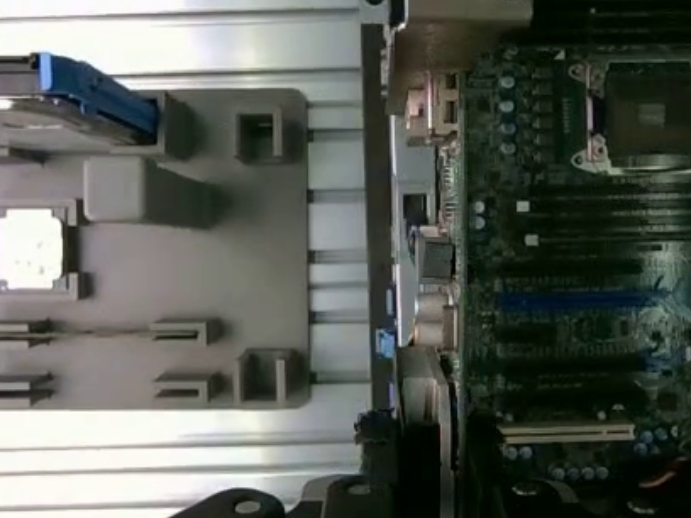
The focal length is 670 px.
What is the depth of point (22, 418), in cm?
44.2
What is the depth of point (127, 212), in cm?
29.4
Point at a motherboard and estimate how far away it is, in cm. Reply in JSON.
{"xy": [668, 286], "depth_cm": 42.3}
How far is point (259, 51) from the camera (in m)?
0.440
